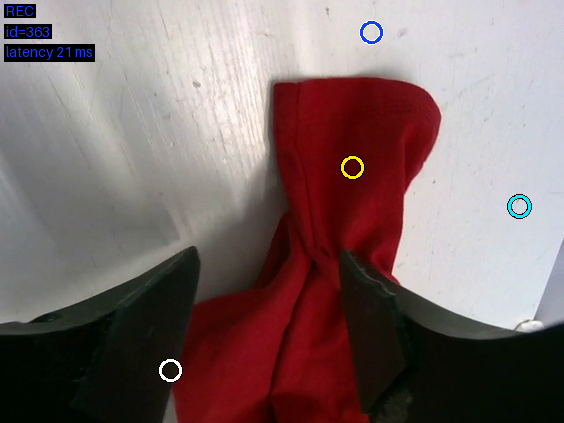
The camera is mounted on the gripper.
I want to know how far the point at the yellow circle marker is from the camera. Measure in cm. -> 16
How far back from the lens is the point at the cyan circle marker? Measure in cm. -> 36
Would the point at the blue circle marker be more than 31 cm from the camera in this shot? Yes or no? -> No.
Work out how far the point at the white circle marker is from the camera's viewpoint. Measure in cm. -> 11
